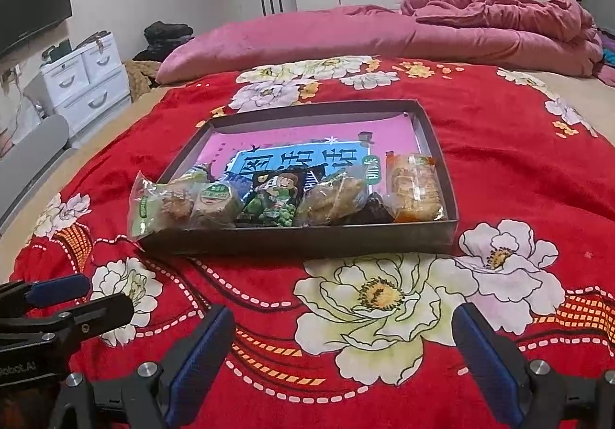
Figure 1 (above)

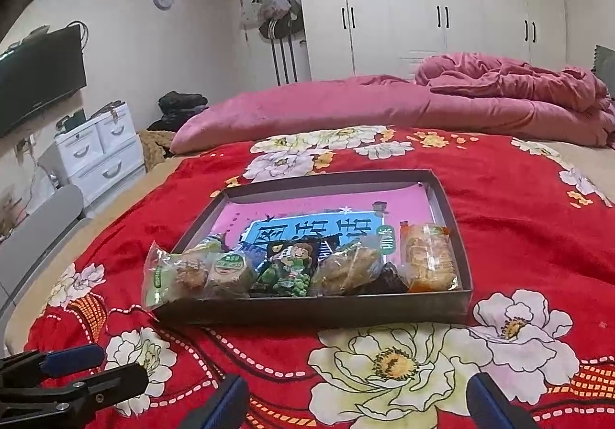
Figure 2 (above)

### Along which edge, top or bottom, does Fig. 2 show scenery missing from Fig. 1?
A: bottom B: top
B

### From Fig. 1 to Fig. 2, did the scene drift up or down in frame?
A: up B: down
B

